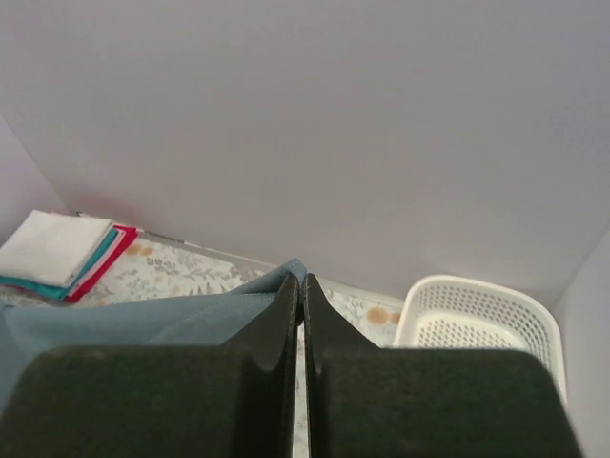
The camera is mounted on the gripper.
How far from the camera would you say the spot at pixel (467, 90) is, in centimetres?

Roughly 45.8 cm

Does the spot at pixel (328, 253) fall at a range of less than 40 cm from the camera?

No

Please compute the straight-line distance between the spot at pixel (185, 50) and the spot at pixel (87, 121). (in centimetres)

Roughly 33.6 cm

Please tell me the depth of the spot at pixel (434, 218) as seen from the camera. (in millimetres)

Roughly 612 mm

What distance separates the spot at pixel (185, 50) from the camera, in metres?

Roughly 0.564 m

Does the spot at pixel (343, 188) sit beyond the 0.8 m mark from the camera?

No

